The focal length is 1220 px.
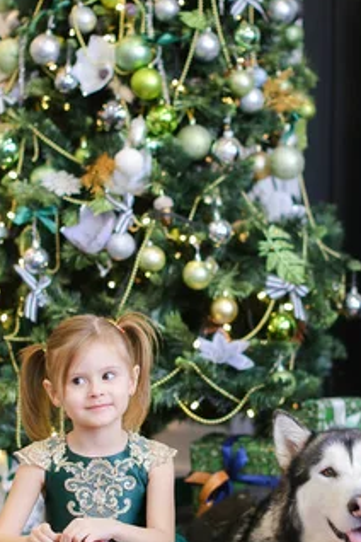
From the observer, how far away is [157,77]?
3.46 m

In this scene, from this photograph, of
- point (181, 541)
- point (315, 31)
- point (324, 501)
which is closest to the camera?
point (324, 501)

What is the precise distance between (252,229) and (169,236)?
0.28 meters

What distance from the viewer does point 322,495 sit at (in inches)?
91.4

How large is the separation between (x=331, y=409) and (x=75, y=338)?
4.51ft

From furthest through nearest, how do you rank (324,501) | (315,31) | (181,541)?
(315,31), (181,541), (324,501)

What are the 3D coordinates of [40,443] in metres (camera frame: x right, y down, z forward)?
(-0.30, 0.37, 2.56)

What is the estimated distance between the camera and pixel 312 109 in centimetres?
385

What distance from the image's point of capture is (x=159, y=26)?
3.59 meters

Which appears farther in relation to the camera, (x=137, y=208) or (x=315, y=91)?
(x=315, y=91)

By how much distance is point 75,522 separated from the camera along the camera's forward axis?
7.74 ft

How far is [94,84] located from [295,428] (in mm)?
1403

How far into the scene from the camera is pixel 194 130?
3.51 m

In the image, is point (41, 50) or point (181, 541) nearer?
point (181, 541)

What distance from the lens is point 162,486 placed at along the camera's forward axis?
8.30 feet

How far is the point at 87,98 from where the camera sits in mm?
3681

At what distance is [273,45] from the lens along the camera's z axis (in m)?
3.84

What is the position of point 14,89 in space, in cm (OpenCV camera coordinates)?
(-49, -54, 366)

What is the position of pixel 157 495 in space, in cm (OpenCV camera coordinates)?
(-5, 47, 252)

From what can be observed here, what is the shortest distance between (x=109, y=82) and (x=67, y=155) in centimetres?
25

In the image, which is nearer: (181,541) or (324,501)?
(324,501)

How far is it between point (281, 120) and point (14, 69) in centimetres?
82

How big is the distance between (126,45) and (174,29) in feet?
0.68
